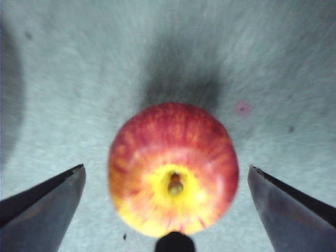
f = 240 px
Do you know how far the fingertips are from the apple at (173, 168)? Round it.
Answer:
0.02 metres.
